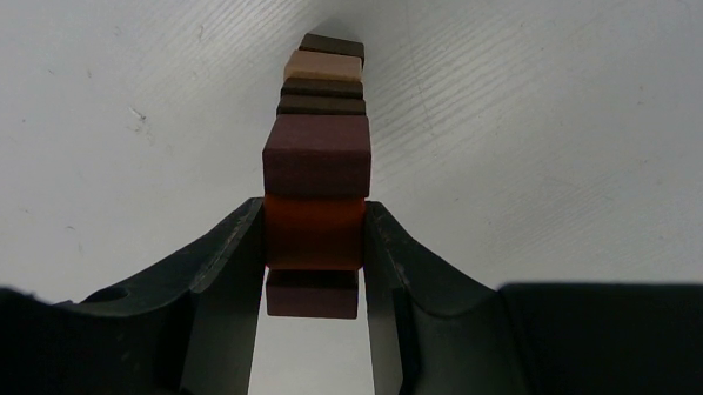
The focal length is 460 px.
The separation between the fingertips and the orange block at 314,220 measures 1.4 cm.
The straight-line distance between the gripper tips and the maroon block at 317,165 is 2.4 cm.
